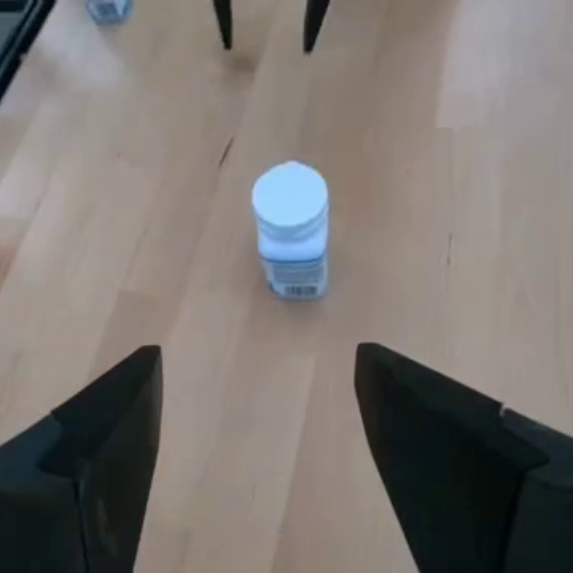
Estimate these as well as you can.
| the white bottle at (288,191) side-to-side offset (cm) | right 2.5 |
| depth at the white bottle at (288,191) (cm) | 26.7 |
